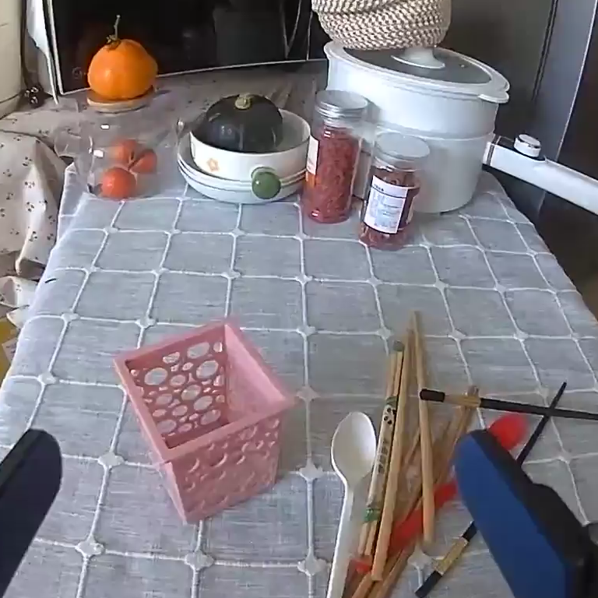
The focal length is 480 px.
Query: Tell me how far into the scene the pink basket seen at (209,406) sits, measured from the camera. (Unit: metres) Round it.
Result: 0.33 m
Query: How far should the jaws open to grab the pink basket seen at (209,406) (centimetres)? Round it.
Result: 8 cm
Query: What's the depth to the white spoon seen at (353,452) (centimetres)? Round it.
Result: 33 cm
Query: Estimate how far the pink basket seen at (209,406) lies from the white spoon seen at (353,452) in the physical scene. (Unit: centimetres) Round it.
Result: 11 cm
